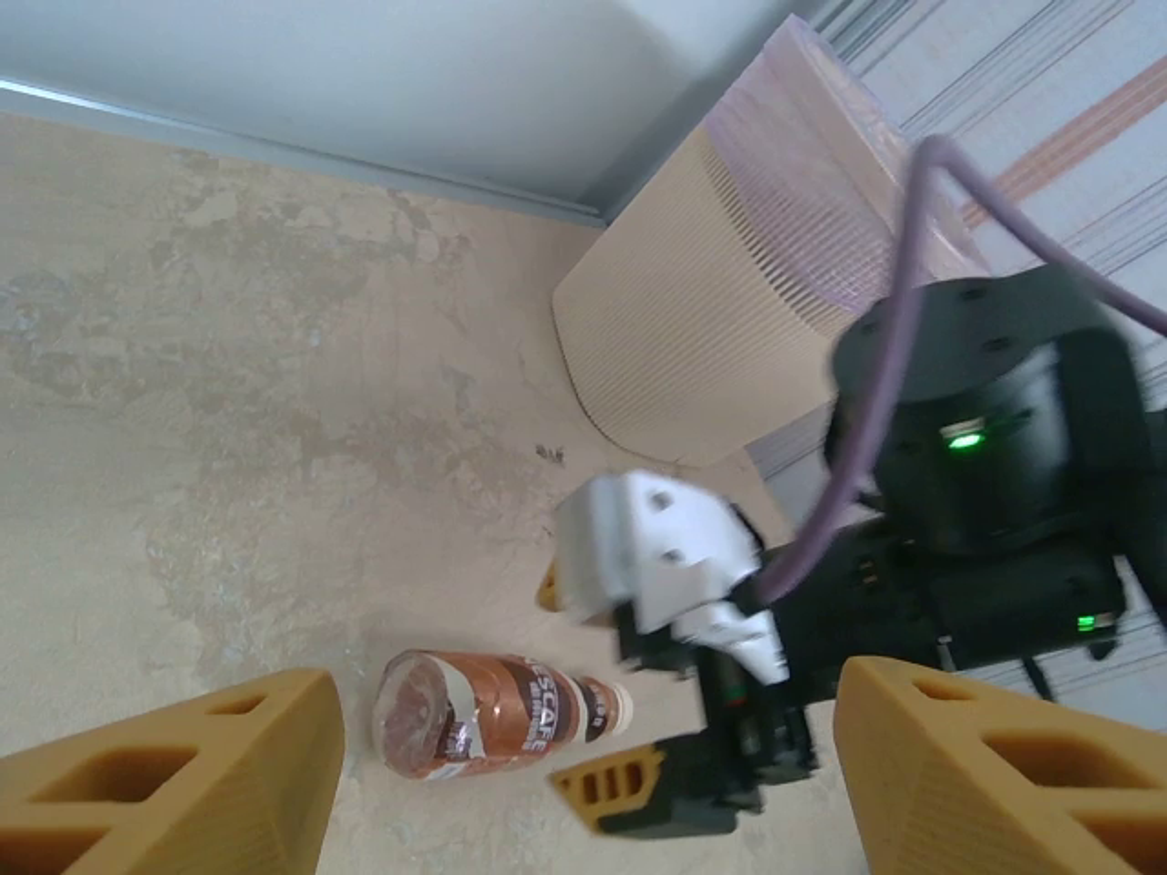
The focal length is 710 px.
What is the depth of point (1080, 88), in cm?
64.8
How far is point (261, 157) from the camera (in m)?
0.522
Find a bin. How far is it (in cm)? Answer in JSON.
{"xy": [722, 319], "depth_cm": 52.4}
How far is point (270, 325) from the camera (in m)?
0.443
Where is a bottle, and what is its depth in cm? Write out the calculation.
Pixel: (478, 713)
Endpoints: (502, 655), (502, 768)
Size in pixels = 768 - 655 = 113 px
Physical size ≈ 5.2 cm
Distance = focal length * physical size / size in pixels = 710 * 5.2 / 113 = 32.7 cm
